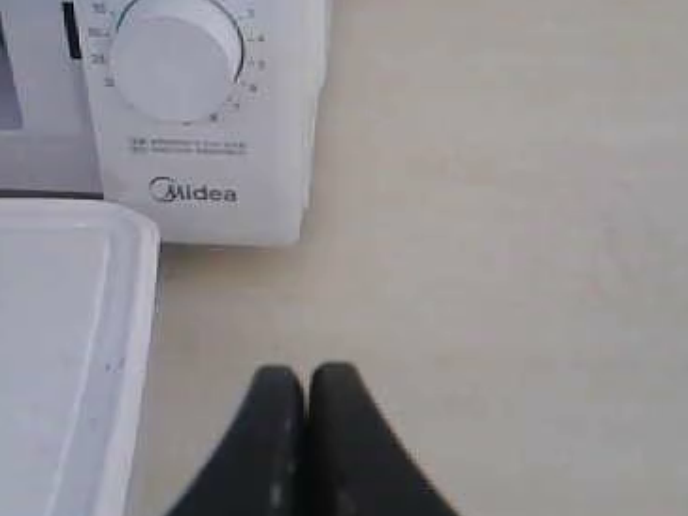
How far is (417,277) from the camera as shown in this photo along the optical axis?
0.406 m

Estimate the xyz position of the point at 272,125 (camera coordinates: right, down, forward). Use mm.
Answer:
(-27, -50, 349)

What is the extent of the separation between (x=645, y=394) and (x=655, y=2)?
1.190 feet

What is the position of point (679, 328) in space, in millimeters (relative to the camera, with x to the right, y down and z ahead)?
(135, 28, 385)

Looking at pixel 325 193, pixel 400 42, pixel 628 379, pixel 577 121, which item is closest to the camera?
pixel 628 379

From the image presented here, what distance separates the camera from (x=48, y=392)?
27.6 centimetres

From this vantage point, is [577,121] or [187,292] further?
[577,121]

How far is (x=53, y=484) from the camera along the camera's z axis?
251 mm

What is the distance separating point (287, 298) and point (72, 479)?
0.513 feet

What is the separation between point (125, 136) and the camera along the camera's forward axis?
354 mm

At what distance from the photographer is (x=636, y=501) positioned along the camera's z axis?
0.322 meters

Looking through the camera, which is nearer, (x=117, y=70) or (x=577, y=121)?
(x=117, y=70)

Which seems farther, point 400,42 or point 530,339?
point 400,42

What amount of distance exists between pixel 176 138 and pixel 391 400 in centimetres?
12.8

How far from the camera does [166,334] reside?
377 millimetres

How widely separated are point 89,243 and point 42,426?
0.082 m

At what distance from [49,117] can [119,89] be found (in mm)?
81

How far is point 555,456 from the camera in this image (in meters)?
0.335

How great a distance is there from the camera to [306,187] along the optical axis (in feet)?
1.282

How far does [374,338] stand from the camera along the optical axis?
378 millimetres

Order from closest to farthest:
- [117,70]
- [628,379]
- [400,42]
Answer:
[117,70]
[628,379]
[400,42]

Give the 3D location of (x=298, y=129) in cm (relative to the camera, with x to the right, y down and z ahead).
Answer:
(-1.8, -5.0, 35.8)

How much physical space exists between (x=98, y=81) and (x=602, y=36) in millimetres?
362
